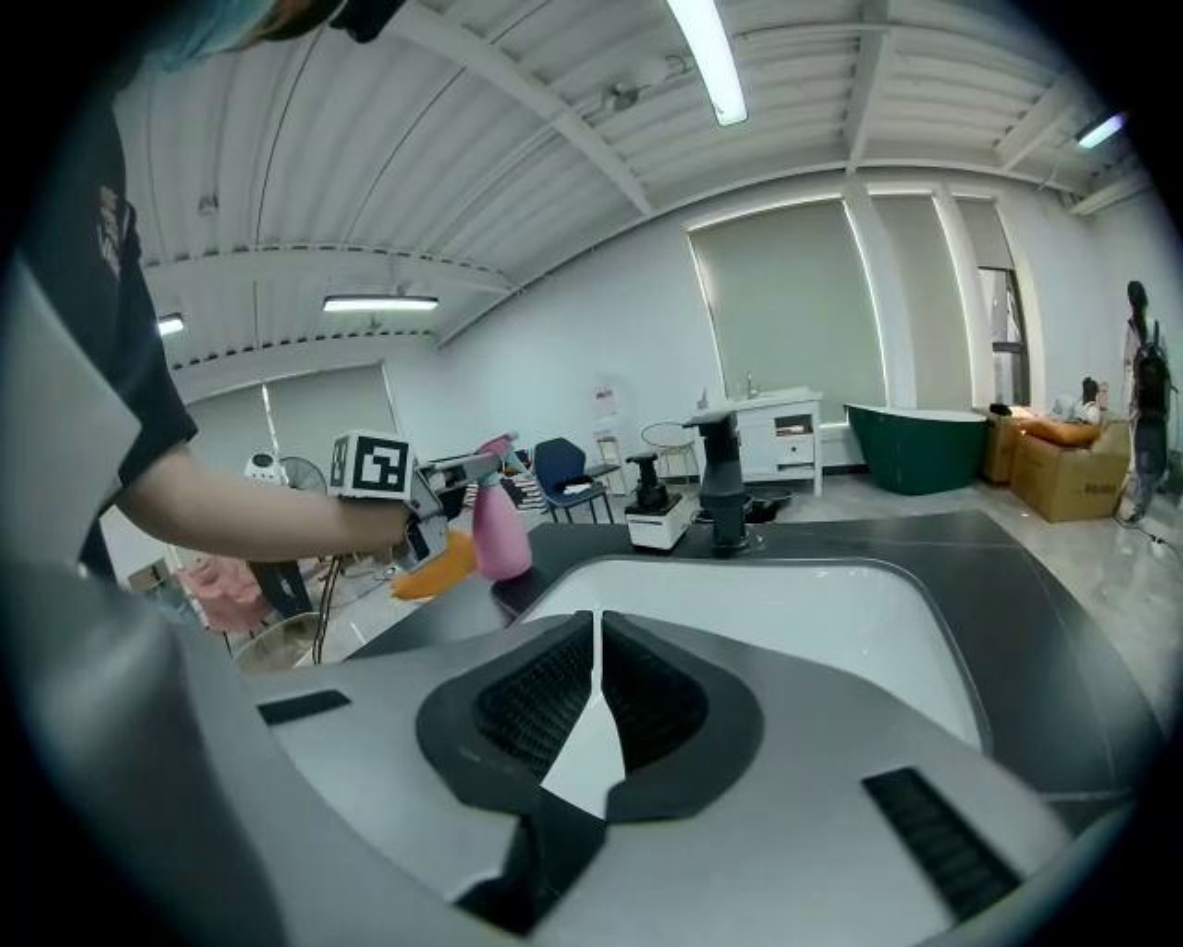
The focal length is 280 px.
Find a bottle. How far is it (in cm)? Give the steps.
Pixel: (500, 533)
Edges: (474, 529), (521, 523)
Apparent span = √((521 - 474)² + (529 - 523)²) = 47 px
Real span ≈ 7.2 cm
Distance from the camera = focal length · real span / apparent span = 280 · 7.2 / 47 = 42.9 cm
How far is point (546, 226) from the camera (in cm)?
225.6
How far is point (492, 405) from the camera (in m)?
4.09
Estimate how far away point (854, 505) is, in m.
1.60
